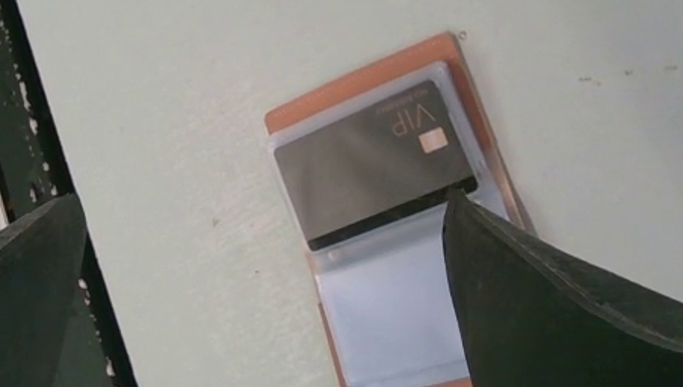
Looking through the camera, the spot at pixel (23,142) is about 412 millimeters away.
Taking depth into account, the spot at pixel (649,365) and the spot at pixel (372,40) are 265 millimeters apart.
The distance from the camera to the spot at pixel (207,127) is 359 millimeters.
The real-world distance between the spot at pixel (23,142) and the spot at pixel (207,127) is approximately 146 millimeters.
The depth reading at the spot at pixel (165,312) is 368 millimeters.
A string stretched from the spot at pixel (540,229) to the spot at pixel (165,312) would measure 206 millimeters.
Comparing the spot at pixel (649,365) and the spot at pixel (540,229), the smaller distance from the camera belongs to the spot at pixel (649,365).
